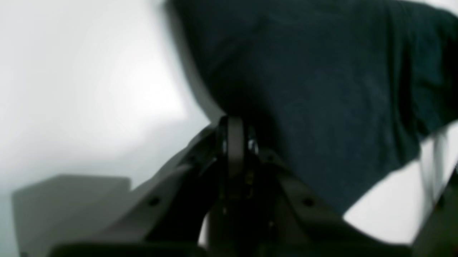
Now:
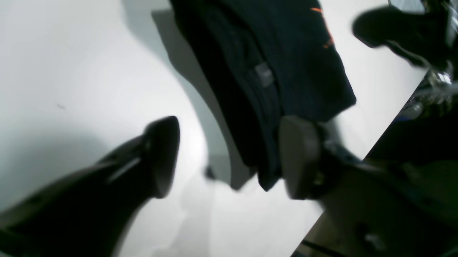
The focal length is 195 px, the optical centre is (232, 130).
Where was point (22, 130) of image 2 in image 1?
out of view
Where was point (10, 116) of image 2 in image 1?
out of view
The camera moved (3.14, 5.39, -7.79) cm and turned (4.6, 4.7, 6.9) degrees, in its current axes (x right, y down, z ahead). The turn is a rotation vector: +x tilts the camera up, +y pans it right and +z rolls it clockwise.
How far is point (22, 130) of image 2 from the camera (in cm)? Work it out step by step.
Same point in image 1: out of view, so can't triangulate
Depth ≈ 12.0 cm
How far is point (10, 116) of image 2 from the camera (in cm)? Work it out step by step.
Same point in image 1: out of view, so can't triangulate
Depth ≈ 11.7 cm
